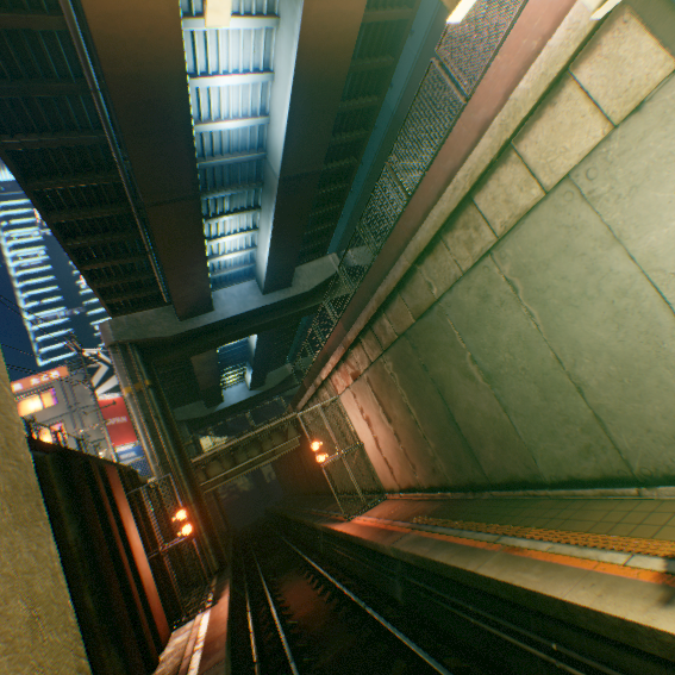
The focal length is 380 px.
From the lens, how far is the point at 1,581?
2441 millimetres

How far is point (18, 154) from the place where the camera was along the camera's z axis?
12.7 m

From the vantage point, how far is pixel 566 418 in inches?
276

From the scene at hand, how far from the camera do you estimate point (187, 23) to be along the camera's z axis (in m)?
10.9

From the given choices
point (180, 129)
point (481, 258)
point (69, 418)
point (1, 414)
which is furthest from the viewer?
point (69, 418)

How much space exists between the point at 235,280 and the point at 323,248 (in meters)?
6.70

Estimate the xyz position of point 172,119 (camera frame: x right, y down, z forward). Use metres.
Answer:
(-5.09, -6.73, 11.90)

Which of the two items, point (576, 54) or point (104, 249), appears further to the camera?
point (104, 249)

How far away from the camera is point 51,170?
13634 millimetres

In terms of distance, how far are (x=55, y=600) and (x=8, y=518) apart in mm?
748

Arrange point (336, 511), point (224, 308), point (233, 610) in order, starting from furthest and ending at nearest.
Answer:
point (224, 308) > point (336, 511) > point (233, 610)

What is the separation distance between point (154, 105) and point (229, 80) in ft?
9.86

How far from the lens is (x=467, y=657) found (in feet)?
22.4

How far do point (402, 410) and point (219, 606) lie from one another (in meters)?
9.12

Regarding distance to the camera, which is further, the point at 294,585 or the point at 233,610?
the point at 294,585

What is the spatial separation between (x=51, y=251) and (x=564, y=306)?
7801 centimetres

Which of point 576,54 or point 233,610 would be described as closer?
point 576,54

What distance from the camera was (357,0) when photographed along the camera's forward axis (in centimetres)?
1113

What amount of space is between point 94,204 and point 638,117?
692 inches

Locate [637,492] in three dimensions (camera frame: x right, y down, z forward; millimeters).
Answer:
(4907, 2527, 6092)

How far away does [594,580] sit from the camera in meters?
4.76

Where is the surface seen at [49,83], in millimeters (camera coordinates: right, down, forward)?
(-8171, -7209, 11048)

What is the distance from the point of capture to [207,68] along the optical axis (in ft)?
41.2
